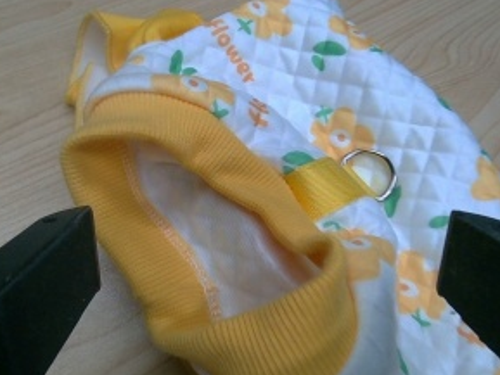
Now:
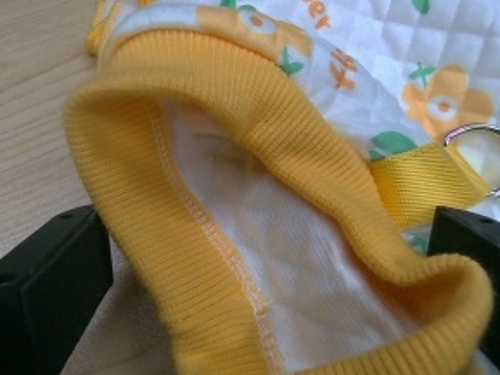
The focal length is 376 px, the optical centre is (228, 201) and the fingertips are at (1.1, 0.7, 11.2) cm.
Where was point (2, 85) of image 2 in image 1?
out of view
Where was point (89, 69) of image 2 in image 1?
[67, 115]
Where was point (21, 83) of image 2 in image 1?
[13, 127]
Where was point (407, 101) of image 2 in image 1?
[314, 133]
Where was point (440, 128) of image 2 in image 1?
[339, 153]
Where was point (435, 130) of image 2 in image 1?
[336, 154]
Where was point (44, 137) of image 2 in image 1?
[34, 169]
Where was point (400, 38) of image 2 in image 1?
[307, 88]
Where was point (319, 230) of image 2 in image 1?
[246, 226]
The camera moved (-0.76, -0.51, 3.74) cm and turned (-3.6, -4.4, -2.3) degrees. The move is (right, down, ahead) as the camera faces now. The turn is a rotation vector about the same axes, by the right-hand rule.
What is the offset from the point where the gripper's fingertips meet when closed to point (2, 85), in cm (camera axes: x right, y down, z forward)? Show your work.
In image 1: out of view, so can't triangulate
Depth by eye ≈ 12.8 cm
Right of the camera = (x - centre x) · depth / focal length = (2 - 228) · 12.8 / 376 = -7.7 cm
Down from the camera = (y - centre y) · depth / focal length = (85 - 201) · 12.8 / 376 = -3.9 cm
From the fingertips = (right, down, depth) - fingertips = (-7.7, -3.9, 12.8) - (1.1, 0.7, 11.2) = (-8.8, -4.6, 1.6) cm
Between the fingers? no
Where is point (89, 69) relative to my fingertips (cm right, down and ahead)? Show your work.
In image 1: (67, 115)
Lens distortion: small
With the camera's turn undone = (67, 115) rotated by (3.6, 4.4, 2.3) degrees = (102, 87)
Parallax in y = 87 - 69 = 18 px
Pixels from centre = 87 - 201 = -114 px
Depth = (focal length · move down - pixels from centre · move ahead) / parallax = (376 · (-0.51) - (-114) · 3.74) / 18 = (-191.76 - (-426.36)) / 18 = 234.6 / 18 = 13.0 cm
Right of the camera = (x - centre x) · depth / focal length = (89 - 228) · 13.0 / 376 = -4.8 cm
Down from the camera = (y - centre y) · depth / focal length = (69 - 201) · 13.0 / 376 = -4.6 cm
From the fingertips = (right, down, depth) - fingertips = (-4.8, -4.6, 13.0) - (1.1, 0.7, 11.2) = (-5.9, -5.3, 1.8) cm
Between the fingers? no
